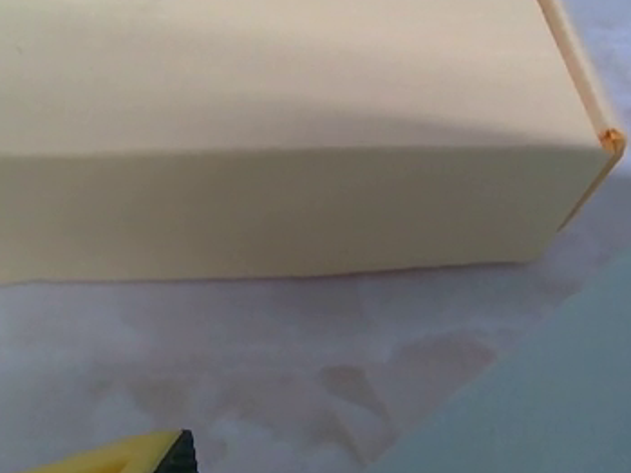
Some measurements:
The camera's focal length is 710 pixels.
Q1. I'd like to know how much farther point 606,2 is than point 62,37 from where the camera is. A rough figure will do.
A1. 4 in

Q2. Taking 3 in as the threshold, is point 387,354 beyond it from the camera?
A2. yes

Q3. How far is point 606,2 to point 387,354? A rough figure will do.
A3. 6 in

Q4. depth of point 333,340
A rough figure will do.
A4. 6 in

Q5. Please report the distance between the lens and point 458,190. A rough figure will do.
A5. 5 in

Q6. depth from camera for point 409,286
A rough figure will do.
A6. 6 in

